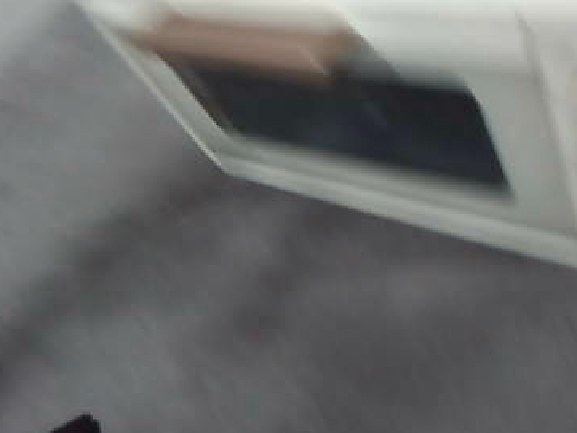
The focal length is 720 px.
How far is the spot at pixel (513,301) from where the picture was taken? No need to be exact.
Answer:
Along the camera's viewing axis, the spot at pixel (513,301) is 40 cm out.
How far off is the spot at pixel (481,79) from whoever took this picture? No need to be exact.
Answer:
Relative to the camera, the spot at pixel (481,79) sits at a depth of 29 cm.
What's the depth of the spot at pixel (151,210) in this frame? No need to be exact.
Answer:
The spot at pixel (151,210) sits 60 cm from the camera.
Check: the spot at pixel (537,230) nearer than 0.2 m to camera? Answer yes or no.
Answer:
no
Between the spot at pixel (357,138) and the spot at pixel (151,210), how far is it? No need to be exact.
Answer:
From the spot at pixel (151,210) to the spot at pixel (357,138) it is 25 cm.
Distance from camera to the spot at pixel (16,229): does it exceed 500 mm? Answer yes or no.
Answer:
yes
